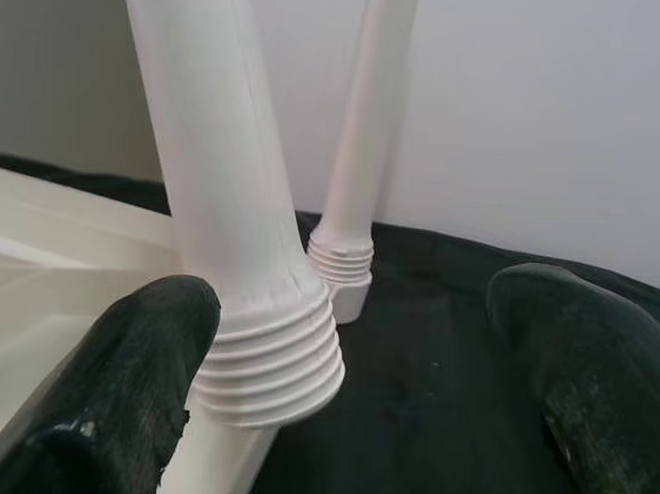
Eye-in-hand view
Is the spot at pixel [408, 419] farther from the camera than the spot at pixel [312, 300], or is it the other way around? The spot at pixel [408, 419], it's more distant.
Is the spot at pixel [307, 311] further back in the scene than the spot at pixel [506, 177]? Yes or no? no
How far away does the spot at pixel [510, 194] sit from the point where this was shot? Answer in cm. That's 55 cm.
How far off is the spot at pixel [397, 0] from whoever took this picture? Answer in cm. Around 27 cm.
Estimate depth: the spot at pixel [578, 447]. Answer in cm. Around 7 cm.
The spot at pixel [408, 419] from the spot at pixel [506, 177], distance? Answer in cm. roughly 35 cm
